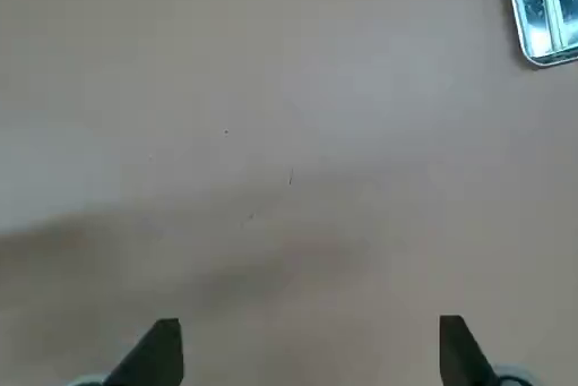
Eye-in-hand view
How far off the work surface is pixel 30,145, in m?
Its height is 0.000 meters.
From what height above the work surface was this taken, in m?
The camera is at 0.531 meters.
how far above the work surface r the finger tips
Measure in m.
I'd estimate 0.382 meters.
